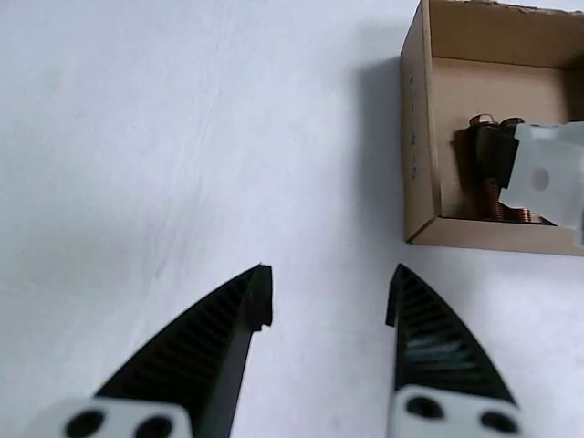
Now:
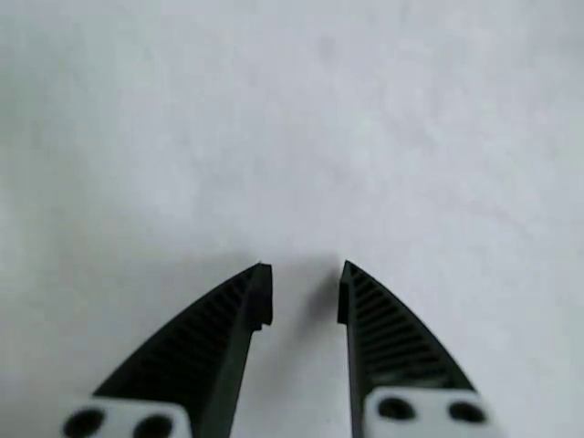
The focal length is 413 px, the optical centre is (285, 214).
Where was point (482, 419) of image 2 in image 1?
on the gripper
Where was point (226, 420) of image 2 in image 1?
on the gripper
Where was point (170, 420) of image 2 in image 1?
on the gripper
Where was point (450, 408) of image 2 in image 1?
on the gripper
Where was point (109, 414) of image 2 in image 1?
on the gripper
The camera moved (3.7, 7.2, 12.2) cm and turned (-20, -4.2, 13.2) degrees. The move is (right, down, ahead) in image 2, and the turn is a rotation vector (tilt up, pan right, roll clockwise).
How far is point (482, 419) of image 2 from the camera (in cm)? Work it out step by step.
Same point in image 1: it moves with the camera, so can't triangulate
Estimated depth ≈ 7.1 cm
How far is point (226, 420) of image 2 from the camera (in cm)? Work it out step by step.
Same point in image 1: it moves with the camera, so can't triangulate
Estimated depth ≈ 9.7 cm
